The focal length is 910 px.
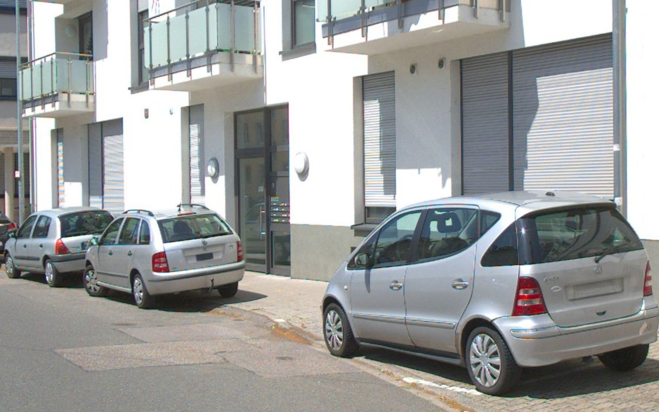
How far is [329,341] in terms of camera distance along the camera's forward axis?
32.5 feet

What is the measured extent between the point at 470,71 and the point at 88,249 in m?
8.67

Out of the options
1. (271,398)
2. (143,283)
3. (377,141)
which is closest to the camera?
(271,398)

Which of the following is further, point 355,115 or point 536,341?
point 355,115

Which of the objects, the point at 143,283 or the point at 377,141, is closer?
the point at 143,283

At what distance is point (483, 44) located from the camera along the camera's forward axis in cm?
1263

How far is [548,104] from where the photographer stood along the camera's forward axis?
11982 millimetres

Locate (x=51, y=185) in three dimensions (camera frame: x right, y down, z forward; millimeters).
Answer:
(-8243, -571, 27221)

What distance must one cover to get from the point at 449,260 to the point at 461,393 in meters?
1.08

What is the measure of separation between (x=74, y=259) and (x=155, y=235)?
464cm

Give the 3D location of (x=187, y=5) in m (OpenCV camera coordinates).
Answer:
(-3.08, -4.16, 19.87)

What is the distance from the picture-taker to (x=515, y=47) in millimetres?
12173

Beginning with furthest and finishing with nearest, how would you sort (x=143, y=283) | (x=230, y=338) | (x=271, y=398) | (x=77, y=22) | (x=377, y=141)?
(x=77, y=22), (x=377, y=141), (x=143, y=283), (x=230, y=338), (x=271, y=398)

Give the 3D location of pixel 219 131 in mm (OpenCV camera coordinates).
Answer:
(-2271, -1460, 18885)

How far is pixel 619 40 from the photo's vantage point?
35.0ft

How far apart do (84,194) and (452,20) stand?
1596 centimetres

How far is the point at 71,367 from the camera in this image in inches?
349

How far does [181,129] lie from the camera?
20.3 m

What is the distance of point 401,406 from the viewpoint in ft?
23.6

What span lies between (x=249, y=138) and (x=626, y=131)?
32.7ft

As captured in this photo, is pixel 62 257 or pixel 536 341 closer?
pixel 536 341

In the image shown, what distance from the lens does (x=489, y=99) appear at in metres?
12.8

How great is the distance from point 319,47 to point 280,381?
8.78 m
